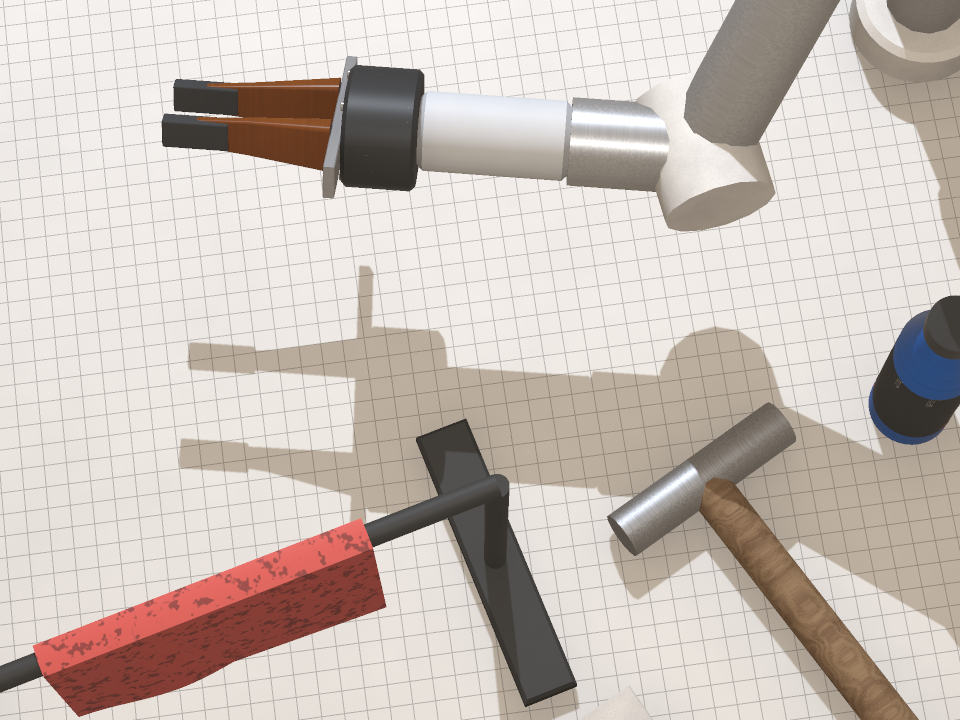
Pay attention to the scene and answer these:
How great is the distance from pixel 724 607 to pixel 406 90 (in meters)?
0.330

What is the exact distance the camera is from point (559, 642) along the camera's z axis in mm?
1290

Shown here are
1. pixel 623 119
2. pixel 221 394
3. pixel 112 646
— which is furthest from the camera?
pixel 221 394

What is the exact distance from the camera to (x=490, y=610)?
50.95 inches

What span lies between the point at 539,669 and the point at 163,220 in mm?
338

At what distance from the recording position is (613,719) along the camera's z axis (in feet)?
4.030

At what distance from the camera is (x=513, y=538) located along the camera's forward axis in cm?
130.7

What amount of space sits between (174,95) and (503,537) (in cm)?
29.3

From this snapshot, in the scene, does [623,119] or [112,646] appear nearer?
[112,646]

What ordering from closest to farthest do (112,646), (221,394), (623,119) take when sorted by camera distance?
(112,646)
(623,119)
(221,394)

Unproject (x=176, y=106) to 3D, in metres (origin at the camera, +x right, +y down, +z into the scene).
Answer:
(-0.162, -0.135, 1.278)

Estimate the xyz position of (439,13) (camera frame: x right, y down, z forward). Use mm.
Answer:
(-24, -205, 1417)

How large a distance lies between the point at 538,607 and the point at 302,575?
0.644 ft

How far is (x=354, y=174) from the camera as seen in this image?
4.069 ft

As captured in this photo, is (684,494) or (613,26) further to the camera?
(613,26)

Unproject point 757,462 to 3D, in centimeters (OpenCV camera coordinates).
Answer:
(15.2, 5.6, 131.2)

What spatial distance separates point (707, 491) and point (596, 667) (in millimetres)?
113

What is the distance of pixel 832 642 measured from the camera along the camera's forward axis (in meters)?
1.275

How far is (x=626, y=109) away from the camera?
124.5 centimetres

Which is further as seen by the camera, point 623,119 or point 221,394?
point 221,394

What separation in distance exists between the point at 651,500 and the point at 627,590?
2.06 inches

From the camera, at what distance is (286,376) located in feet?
4.421

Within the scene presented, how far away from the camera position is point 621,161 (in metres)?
1.239
